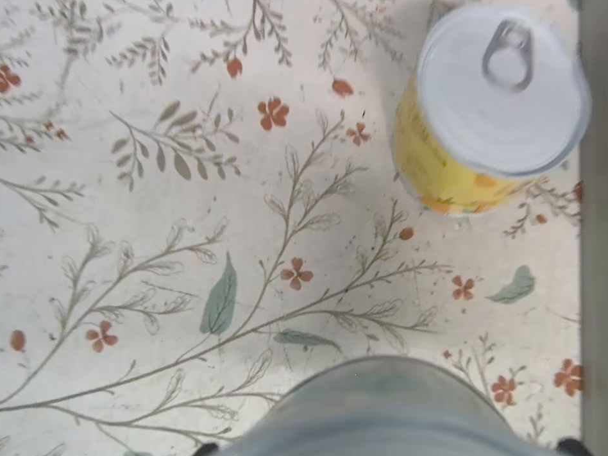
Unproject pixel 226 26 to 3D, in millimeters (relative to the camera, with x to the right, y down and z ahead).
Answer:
(-39, -101, 243)

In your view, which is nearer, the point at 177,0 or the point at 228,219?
the point at 228,219

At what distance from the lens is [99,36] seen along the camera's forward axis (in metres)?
0.24

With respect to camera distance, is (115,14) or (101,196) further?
(115,14)

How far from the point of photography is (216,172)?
226mm

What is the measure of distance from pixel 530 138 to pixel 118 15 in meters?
0.21

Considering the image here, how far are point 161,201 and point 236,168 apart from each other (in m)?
0.04

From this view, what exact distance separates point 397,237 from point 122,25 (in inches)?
6.91

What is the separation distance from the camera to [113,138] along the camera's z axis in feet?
0.76

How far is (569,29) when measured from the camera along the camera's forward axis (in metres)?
0.24

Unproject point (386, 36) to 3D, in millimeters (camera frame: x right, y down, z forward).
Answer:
(48, -102, 240)

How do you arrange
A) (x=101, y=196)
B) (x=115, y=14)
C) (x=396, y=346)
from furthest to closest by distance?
(x=115, y=14)
(x=101, y=196)
(x=396, y=346)

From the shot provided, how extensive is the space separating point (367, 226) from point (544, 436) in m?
0.13

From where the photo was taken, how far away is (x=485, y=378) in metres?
0.20

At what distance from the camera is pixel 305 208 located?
0.22 m

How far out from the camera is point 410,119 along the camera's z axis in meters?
0.18

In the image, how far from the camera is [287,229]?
0.22m

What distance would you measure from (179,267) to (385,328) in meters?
0.10

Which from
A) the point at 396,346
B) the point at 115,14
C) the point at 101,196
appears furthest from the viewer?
the point at 115,14

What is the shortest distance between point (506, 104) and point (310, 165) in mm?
101

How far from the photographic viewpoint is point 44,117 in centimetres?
23.5

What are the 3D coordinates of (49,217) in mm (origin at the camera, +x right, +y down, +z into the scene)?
(-113, -5, 225)

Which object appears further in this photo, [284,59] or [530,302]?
[284,59]
